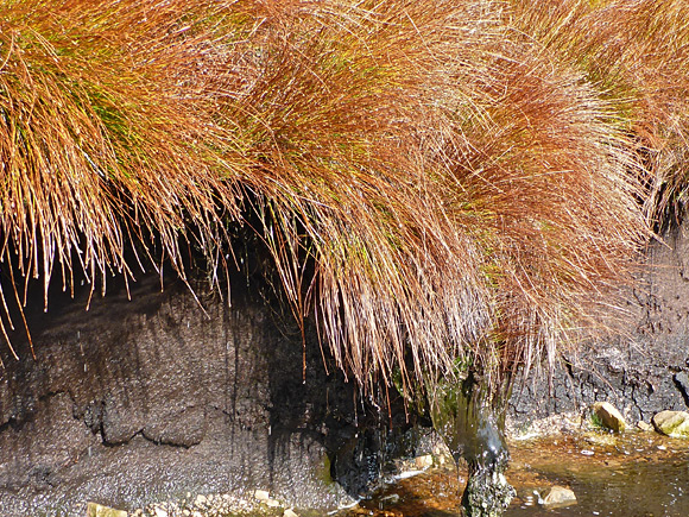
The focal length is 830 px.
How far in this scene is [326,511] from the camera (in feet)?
14.7

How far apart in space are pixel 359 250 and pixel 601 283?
67.0 inches

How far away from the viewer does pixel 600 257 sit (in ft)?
15.0

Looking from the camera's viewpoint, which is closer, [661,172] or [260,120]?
[260,120]

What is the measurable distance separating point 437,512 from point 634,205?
2248mm

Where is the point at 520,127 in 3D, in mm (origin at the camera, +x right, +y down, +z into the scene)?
(966, -709, 4519)

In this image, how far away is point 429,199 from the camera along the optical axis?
3.98 metres

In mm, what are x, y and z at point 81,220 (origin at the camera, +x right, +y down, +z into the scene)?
(-978, -134, 3264)

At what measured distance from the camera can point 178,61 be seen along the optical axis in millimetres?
3601

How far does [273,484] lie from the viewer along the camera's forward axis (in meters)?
4.48

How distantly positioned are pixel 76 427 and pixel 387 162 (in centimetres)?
195

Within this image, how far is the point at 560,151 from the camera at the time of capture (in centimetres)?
449

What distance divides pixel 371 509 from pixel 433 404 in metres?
0.75

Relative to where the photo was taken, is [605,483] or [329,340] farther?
[605,483]

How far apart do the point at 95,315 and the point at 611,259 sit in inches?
112

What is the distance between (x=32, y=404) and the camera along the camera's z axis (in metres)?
3.94

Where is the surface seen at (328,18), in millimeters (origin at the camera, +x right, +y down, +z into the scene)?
(-67, -1186, 4290)

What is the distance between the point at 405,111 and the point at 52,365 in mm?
2043

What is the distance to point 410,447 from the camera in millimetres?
4975

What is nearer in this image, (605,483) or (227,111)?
(227,111)

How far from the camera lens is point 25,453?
3935 mm
